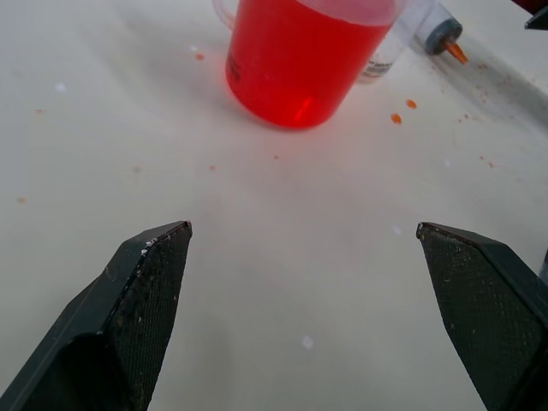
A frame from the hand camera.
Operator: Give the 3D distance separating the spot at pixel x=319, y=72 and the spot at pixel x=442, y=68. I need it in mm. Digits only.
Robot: 227
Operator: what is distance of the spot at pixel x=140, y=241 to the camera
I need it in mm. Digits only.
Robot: 77
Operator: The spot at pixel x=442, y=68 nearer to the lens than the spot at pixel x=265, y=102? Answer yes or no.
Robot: no
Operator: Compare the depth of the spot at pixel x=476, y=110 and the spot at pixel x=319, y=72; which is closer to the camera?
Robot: spot at pixel x=319, y=72
